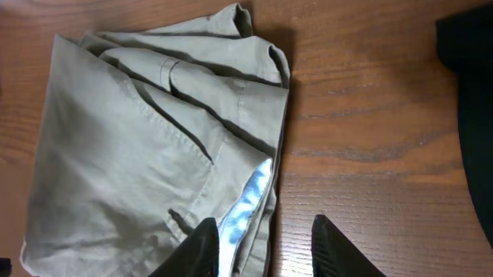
Compared with the jaws, the black garment at (x=490, y=38) is off to the right.
In the pointing direction, the distance still to close between the jaws and the black garment at (x=490, y=38) is 11 centimetres.
